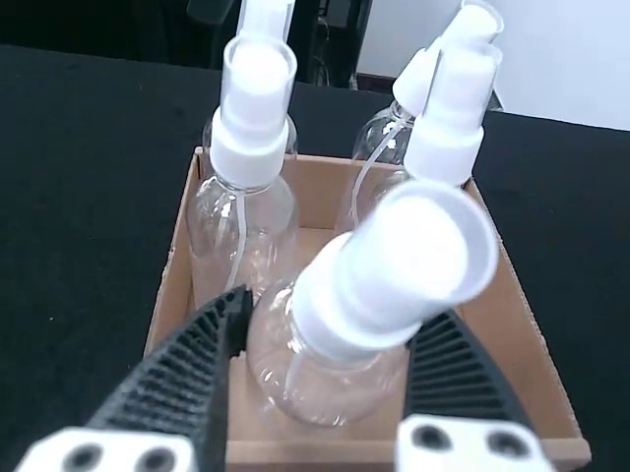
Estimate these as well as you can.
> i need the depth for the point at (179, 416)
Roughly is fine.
85 mm.
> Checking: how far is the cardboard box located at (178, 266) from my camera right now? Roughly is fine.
195 mm.
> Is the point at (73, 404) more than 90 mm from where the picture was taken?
Yep.
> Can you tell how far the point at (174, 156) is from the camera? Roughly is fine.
309 mm.
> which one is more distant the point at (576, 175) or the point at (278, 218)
The point at (576, 175).
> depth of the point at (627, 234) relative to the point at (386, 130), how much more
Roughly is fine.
106 mm.
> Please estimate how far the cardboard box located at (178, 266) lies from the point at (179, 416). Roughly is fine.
116 mm.
